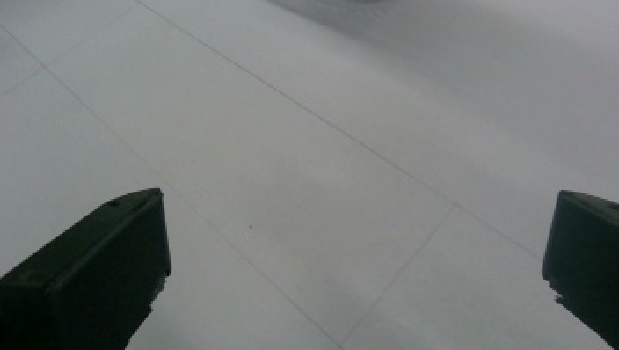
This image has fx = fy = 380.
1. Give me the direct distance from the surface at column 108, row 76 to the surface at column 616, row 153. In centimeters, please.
Around 33.2 centimeters.
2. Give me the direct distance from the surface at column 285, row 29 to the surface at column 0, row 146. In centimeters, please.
Around 21.4 centimeters.
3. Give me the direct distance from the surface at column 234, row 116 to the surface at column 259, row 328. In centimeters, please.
Around 13.2 centimeters.
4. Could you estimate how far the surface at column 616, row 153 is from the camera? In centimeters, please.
Around 19.9 centimeters.
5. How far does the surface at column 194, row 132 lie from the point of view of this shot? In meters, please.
Around 0.248 meters.
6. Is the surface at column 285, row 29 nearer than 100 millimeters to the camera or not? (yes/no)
No.
